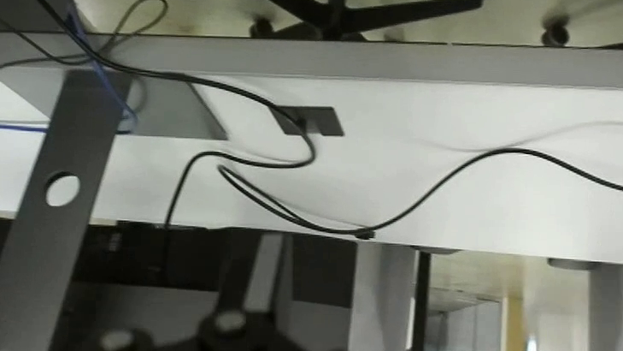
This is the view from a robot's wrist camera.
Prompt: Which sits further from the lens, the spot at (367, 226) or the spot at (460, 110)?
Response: The spot at (367, 226)

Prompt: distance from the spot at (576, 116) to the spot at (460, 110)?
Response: ~11.5cm

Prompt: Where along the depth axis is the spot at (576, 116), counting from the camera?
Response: ~62.0cm

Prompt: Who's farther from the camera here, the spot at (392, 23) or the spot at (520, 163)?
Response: The spot at (392, 23)

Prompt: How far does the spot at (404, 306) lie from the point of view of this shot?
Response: ~161.4cm

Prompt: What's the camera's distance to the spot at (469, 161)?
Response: ~74.3cm

